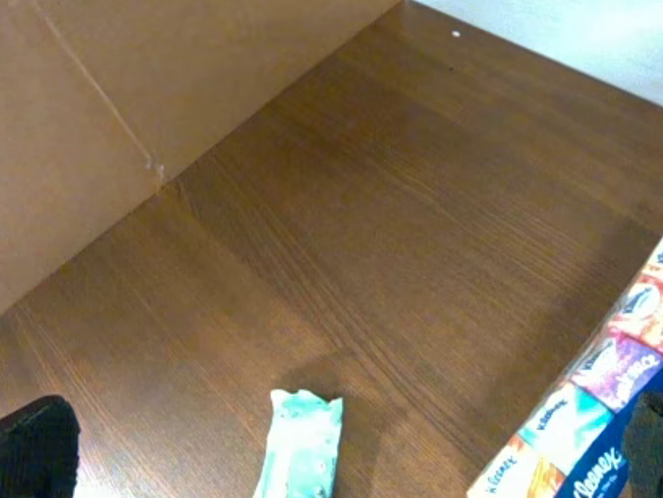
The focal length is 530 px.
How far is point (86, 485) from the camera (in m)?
0.442
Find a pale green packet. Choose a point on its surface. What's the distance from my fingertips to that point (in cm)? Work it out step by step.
Where the fingertips would meet: pixel (367, 424), depth ~ 9.5 cm
Pale green packet: pixel (297, 479), depth ~ 38.1 cm
Ahead = object depth - fingertip depth = 38.1 - 9.5 = 28.6 cm
Right of the fingertips ~ -5.3 cm
Down from the fingertips ~ 14.1 cm
Total distance = sqrt(ahead**2 + right**2 + down**2) = sqrt(28.6**2 + (-5.3)**2 + 14.1**2) = 32.3 cm
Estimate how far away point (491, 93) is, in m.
0.615
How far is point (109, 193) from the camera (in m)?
0.570
